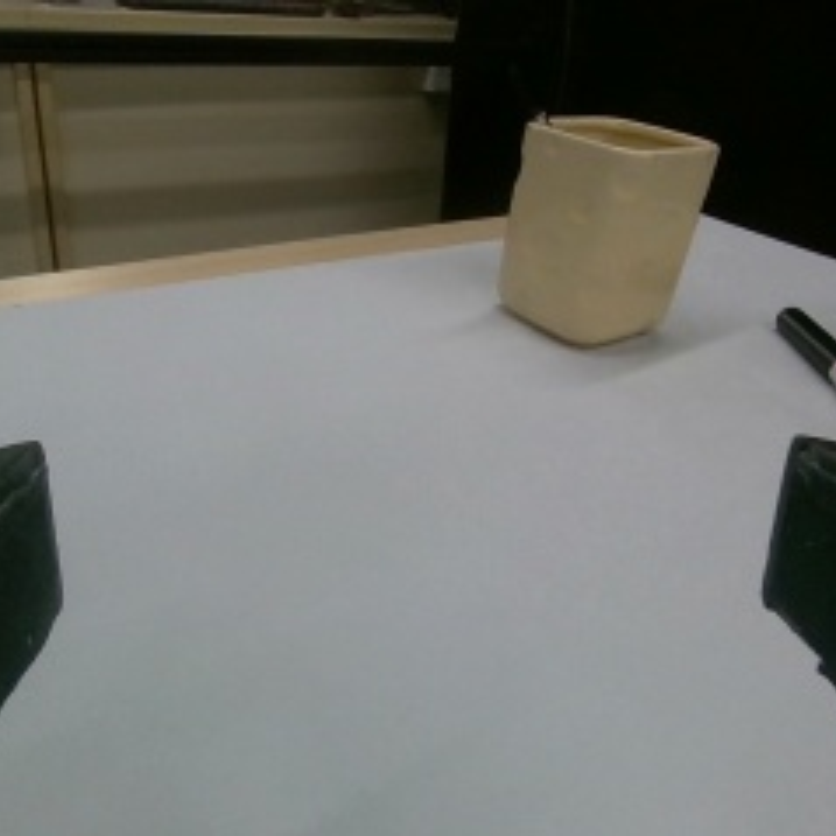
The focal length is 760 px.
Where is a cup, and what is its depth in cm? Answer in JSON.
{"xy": [617, 173], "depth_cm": 37.2}
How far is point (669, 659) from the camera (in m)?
0.23
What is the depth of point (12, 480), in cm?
8.0
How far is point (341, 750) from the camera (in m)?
0.20
